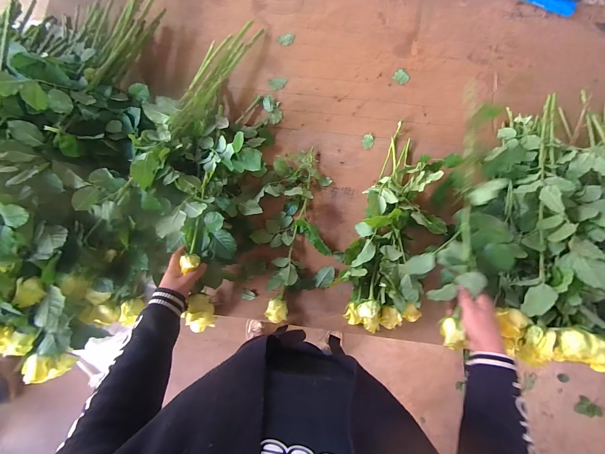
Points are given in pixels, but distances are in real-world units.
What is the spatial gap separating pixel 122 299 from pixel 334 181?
20.37 inches

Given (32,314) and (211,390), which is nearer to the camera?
(211,390)

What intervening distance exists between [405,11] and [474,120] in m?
0.428

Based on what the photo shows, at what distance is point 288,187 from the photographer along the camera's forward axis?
2.102 feet

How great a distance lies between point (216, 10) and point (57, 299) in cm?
78.8

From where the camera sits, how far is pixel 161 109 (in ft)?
1.865

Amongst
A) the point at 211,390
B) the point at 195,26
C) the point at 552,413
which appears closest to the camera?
the point at 211,390

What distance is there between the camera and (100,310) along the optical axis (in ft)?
1.832

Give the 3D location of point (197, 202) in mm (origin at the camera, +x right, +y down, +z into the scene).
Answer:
(-207, -49, 552)

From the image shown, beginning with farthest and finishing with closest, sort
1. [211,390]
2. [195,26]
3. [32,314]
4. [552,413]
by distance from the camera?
[552,413], [195,26], [32,314], [211,390]

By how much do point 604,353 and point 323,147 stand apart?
0.635 meters

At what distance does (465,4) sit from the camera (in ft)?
2.525

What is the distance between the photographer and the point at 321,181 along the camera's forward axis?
650mm

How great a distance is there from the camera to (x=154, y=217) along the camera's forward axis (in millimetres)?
578

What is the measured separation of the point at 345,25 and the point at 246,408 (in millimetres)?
874

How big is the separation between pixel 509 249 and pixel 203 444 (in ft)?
1.717

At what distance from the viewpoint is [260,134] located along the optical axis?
675 mm

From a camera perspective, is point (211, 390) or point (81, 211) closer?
point (211, 390)

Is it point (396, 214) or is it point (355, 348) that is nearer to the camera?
point (396, 214)

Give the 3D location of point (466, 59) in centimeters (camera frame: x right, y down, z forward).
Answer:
(42.6, -43.6, 72.9)

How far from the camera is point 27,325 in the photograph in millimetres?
518

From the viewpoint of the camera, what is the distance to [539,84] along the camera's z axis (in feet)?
2.287

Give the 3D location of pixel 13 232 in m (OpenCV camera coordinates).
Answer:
(-0.509, 0.010, 0.494)
